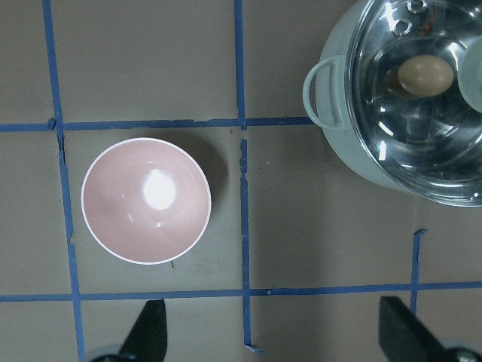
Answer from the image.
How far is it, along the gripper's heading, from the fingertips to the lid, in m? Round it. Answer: 0.19 m
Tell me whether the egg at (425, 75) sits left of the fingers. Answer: No
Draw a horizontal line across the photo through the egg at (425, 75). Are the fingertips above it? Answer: No
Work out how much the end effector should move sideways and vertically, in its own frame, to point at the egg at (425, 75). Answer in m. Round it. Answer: Right 0.15 m, up 0.13 m
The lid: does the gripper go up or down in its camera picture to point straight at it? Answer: Up
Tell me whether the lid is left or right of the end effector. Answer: Right
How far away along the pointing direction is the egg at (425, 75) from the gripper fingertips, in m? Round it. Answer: 0.16 m
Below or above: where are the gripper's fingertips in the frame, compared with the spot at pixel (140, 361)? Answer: Above
